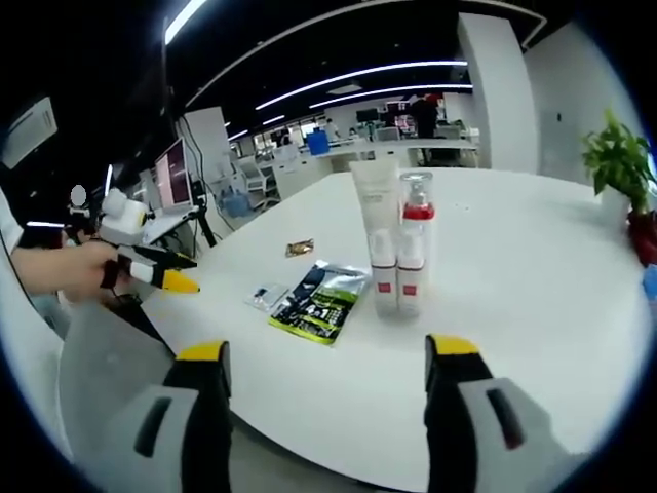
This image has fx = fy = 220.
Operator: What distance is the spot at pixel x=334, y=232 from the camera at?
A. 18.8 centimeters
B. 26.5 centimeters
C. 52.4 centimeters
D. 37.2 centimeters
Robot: C
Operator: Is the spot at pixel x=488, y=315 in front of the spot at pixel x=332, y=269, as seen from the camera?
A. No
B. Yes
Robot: B
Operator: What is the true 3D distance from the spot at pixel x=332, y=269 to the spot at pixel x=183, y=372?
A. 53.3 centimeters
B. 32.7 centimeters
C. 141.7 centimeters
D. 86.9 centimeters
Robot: B
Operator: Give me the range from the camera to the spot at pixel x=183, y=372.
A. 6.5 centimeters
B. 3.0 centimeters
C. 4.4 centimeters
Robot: A
